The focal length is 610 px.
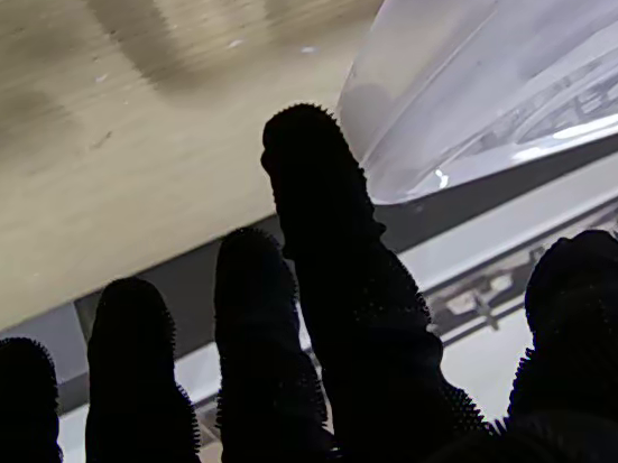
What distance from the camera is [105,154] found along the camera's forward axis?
24.1 cm

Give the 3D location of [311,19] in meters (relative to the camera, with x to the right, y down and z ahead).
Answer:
(0.001, -0.072, 0.202)

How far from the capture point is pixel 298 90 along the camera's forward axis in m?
0.257

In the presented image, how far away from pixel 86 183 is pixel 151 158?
0.094ft

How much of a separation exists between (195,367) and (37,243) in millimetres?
173

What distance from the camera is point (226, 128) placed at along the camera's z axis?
266 millimetres

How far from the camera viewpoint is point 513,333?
451 millimetres

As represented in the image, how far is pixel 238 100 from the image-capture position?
24.2 centimetres

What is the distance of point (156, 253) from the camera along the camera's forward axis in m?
0.437

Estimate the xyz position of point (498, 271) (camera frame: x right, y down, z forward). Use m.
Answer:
(0.143, 0.030, 0.462)

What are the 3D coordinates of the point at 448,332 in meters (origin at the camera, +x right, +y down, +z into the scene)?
(0.102, 0.073, 0.452)

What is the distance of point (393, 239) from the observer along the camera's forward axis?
474 mm

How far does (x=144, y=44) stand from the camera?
0.176 metres

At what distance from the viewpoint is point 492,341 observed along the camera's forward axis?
45.0cm

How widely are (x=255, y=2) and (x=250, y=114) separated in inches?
3.42
